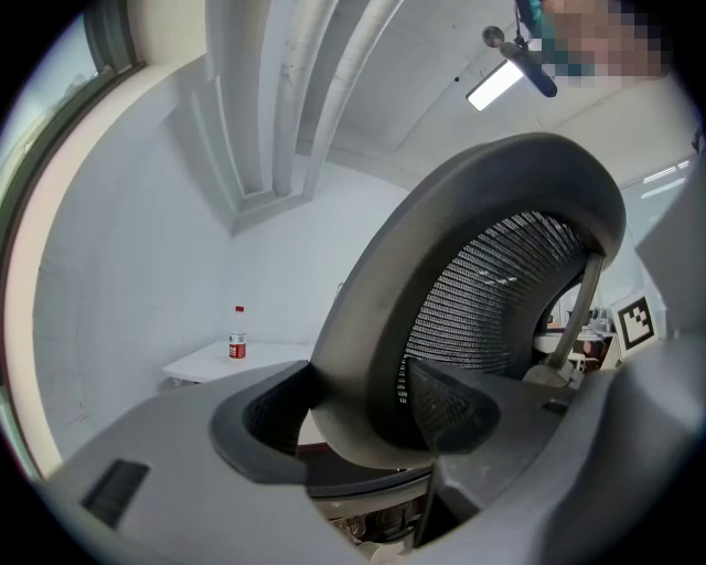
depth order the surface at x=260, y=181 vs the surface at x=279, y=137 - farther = surface at x=260, y=181
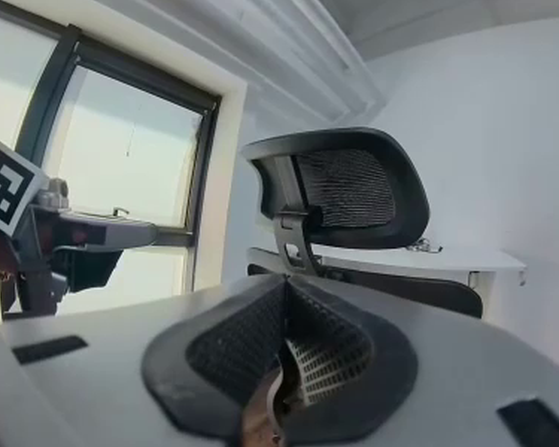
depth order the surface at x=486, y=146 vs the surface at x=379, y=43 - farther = surface at x=379, y=43
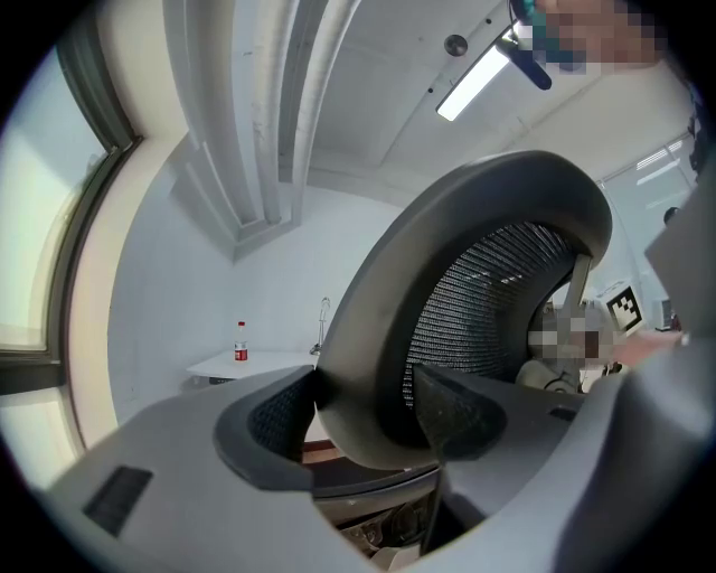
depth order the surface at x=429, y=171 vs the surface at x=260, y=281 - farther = surface at x=429, y=171
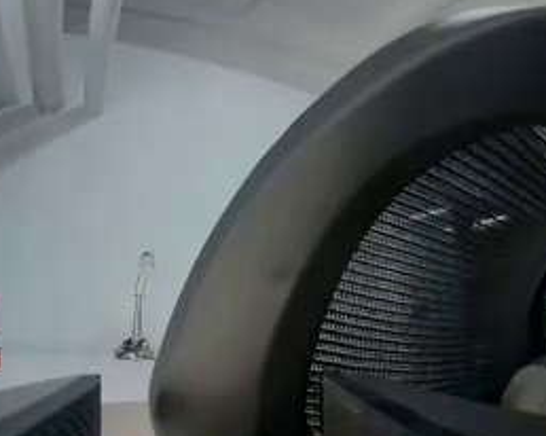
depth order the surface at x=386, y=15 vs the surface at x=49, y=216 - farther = surface at x=386, y=15
